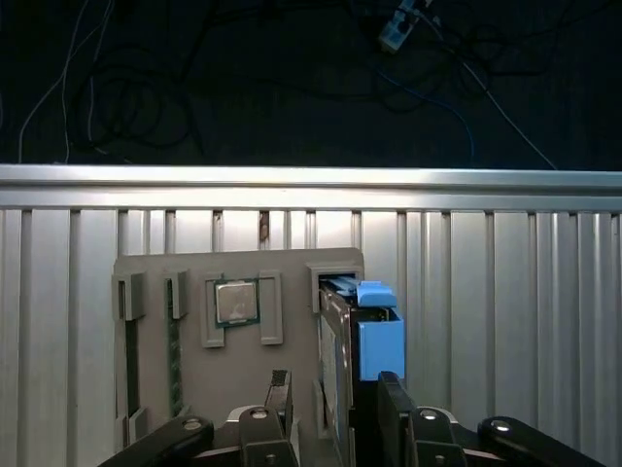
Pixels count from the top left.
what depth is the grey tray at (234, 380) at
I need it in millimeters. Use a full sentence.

The distance from the camera to the grey tray at (234, 380) is 317 millimeters.

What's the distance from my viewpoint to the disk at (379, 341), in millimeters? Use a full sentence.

Relative to the camera, the disk at (379, 341) sits at a depth of 172 millimeters.

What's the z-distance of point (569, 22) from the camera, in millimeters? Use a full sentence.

Point (569, 22) is at a depth of 1225 millimeters.

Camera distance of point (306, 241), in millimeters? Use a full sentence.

Along the camera's viewing axis, point (306, 241) is 333 millimeters out.

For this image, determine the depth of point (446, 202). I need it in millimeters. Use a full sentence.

In this image, the depth of point (446, 202) is roughly 340 millimeters.

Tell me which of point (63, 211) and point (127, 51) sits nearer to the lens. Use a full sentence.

In this photo, of point (63, 211) and point (127, 51), the one closer to the camera is point (63, 211).

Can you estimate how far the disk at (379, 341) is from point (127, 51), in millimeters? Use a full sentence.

The direct distance between point (127, 51) and the disk at (379, 341) works out to 1292 millimeters.

